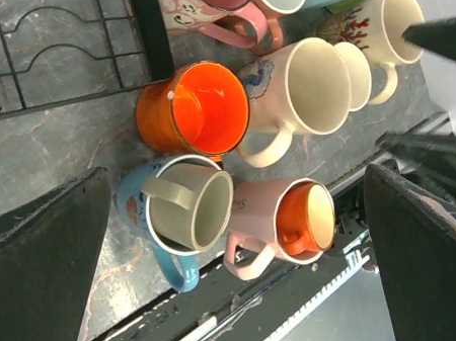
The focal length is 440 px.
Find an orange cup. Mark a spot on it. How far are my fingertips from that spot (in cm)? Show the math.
Where the fingertips would meet: at (235, 173), depth: about 14.9 cm
Orange cup: at (191, 107), depth: about 46.5 cm
Forward = object depth - fingertip depth = 46.5 - 14.9 = 31.6 cm
Right of the fingertips: about -5.1 cm
Down from the fingertips: about -3.0 cm
Straight-line distance = sqrt(forward^2 + right^2 + down^2) = sqrt(31.6^2 + (-5.1)^2 + (-3.0)^2) = 32.1 cm
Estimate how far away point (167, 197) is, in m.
0.316
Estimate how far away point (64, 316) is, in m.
0.108
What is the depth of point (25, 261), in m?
0.089
